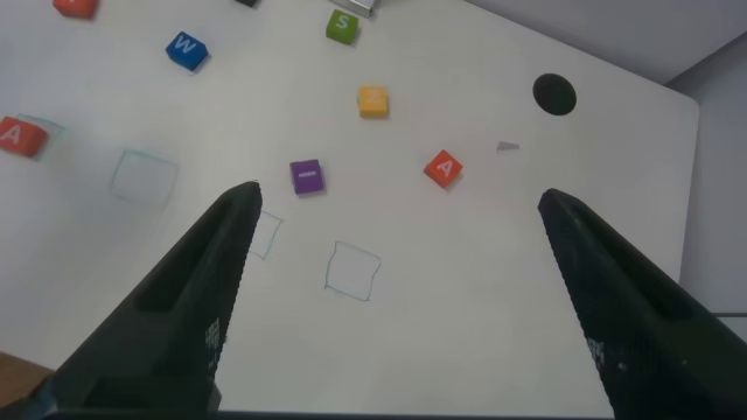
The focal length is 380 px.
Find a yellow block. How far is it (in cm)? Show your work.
Pixel: (371, 93)
Opposite edges: (373, 86), (373, 117)
Size in pixels = 117 - 86 = 31 px
True size ~ 3.4 cm
Depth = focal length * true size / size in pixels = 380 * 3.4 / 31 = 41.7 cm
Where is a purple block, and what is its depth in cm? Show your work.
Pixel: (305, 169)
Opposite edges: (304, 161), (309, 191)
Size in pixels = sqrt((309 - 304)**2 + (191 - 161)**2) = 30 px
True size ~ 3.1 cm
Depth = focal length * true size / size in pixels = 380 * 3.1 / 30 = 39.3 cm
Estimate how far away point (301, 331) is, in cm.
36.6
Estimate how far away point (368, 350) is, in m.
0.371
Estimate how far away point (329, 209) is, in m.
0.399
